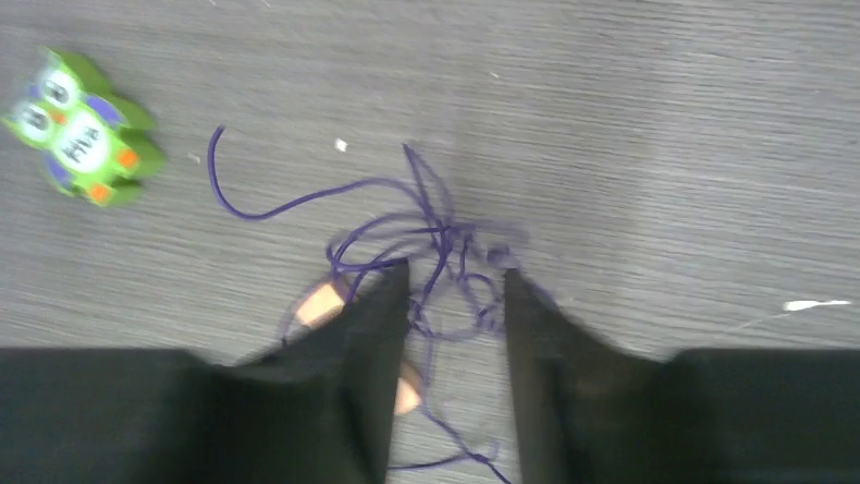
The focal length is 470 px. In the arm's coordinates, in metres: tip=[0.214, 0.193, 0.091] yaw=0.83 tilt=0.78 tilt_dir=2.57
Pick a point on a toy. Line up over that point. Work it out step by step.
Toy: pixel (78, 123)
Where the gripper would land: (484, 240)
Offset right in the image ≈ -0.199 m
Offset up in the image ≈ 0.056 m
Image right, in the arm's axes = (cos(yaw), sin(yaw)) = (cos(0.83), sin(0.83)) = (0.675, 0.738)
Image up, in the arm's axes = (-sin(yaw), cos(yaw)) = (-0.738, 0.675)
Move = offset right × image right + offset up × image up = -0.199 × (0.675, 0.738) + 0.056 × (-0.738, 0.675) = (-0.176, -0.109) m
Target = tip + move = (0.214, 0.193) + (-0.176, -0.109) = (0.038, 0.084) m
Length of the move = √((-0.176)² + (-0.109)²) = 0.207 m
Already lined up (within 0.02 m)? 0.207 ≥ 0.02, so no
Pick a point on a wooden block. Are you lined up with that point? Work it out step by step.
Wooden block: pixel (324, 298)
Where the gripper would land: (484, 240)
Offset right in the image ≈ -0.077 m
Offset up in the image ≈ -0.028 m
Image right, in the arm's axes = (cos(yaw), sin(yaw)) = (cos(0.83), sin(0.83)) = (0.675, 0.738)
Image up, in the arm's axes = (-sin(yaw), cos(yaw)) = (-0.738, 0.675)
Move = offset right × image right + offset up × image up = -0.077 × (0.675, 0.738) + (-0.028) × (-0.738, 0.675) = (-0.031, -0.076) m
Target = tip + move = (0.214, 0.193) + (-0.031, -0.076) = (0.183, 0.117) m
Length of the move = √((-0.031)² + (-0.076)²) = 0.082 m
Lined up (within 0.02 m)? 0.082 ≥ 0.02, so no
